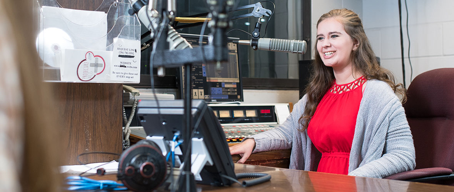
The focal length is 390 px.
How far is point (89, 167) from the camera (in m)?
1.022
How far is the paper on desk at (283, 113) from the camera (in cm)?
229.3
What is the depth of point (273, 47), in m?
1.078
